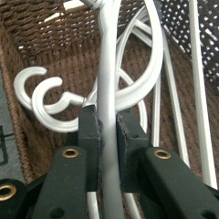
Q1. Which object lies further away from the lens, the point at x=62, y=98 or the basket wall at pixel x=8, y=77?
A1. the point at x=62, y=98

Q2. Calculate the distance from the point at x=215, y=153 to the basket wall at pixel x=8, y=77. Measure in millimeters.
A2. 262 mm

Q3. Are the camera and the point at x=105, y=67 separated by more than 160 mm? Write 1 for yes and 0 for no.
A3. 0

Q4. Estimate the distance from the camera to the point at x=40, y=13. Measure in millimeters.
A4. 268 mm

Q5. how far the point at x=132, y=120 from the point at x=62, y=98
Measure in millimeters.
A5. 146 mm

